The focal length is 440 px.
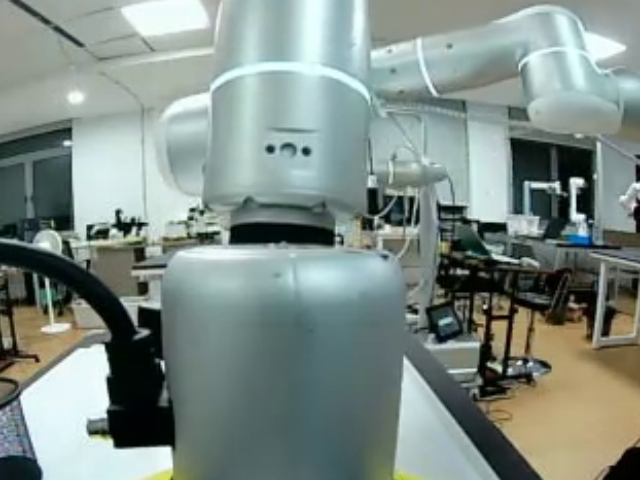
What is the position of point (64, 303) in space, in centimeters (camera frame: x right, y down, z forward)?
(-290.9, 63.2, 433.2)

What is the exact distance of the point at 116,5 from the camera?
265.1cm

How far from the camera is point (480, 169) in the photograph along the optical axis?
544.3cm

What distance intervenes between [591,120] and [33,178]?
21.272 feet

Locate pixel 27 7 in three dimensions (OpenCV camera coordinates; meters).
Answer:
(-1.965, -1.780, 2.248)

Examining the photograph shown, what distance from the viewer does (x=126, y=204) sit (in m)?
5.242

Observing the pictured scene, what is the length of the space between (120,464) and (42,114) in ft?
19.323

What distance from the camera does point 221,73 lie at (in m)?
0.239

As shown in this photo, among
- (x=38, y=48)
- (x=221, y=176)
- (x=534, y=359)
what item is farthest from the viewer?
(x=38, y=48)

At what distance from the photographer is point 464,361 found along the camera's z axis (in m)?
2.152

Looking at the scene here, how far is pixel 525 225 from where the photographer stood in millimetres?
4706

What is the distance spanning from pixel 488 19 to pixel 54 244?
14.476 feet

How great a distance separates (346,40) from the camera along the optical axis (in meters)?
0.246

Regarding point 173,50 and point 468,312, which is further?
point 173,50

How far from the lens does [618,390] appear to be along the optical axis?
2.119 meters

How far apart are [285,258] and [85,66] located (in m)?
4.578

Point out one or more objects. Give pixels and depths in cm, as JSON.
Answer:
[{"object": "probe", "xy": [282, 392], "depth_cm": 7.7}]

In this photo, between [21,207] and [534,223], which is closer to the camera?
[534,223]
